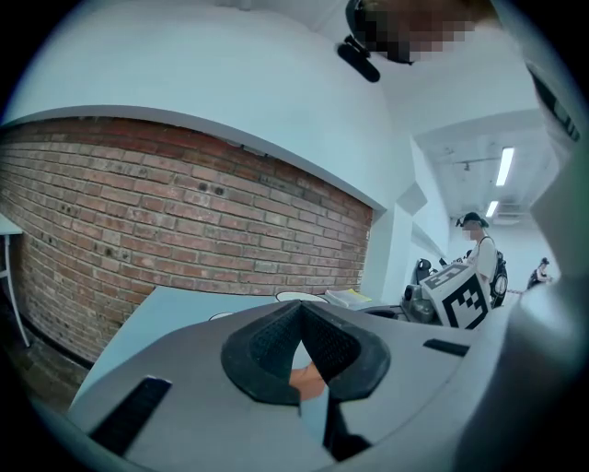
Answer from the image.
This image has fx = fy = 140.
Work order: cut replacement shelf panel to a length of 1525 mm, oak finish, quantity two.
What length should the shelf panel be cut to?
The panel should be cut to 1525 mm.

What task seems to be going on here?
A gripper seems to be handling or reaching for something at a table.

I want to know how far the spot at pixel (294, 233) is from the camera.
0.704 metres.

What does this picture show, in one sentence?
It shows a close view of a gripper over a pale table in a white room with a brick wall, with people in the background.

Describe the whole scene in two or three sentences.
A fisheye view looks past a gripper with dark, ridged fingertips toward a light-coloured table beside a brick wall. Above the bricks the wall is painted white, and a bright room with ceiling lights opens up on the right. A person in a dark cap stands there near a panel with a black-and-white square marker pattern.

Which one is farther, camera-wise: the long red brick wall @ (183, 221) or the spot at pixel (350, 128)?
The spot at pixel (350, 128).

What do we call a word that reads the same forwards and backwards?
A palindrome

